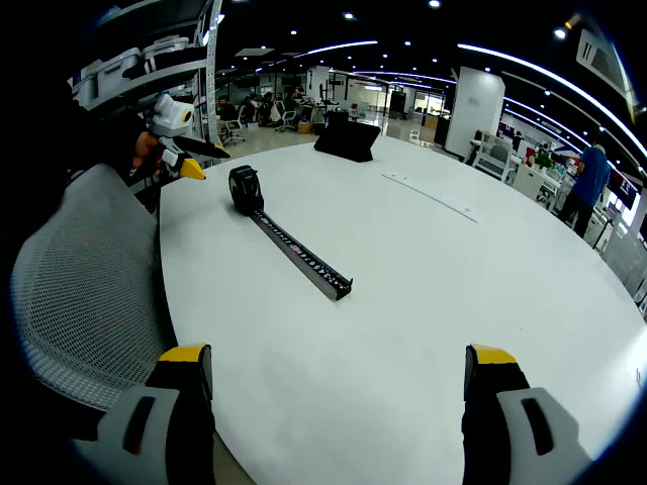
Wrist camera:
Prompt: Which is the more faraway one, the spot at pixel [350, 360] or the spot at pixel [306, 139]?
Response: The spot at pixel [306, 139].

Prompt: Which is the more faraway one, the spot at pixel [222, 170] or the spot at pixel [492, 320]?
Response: The spot at pixel [222, 170].

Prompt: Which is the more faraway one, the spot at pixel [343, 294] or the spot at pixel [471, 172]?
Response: The spot at pixel [471, 172].

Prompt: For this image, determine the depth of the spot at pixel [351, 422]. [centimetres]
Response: 14.4 centimetres.

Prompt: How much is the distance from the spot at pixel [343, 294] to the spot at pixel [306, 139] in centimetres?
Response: 450.0 centimetres.

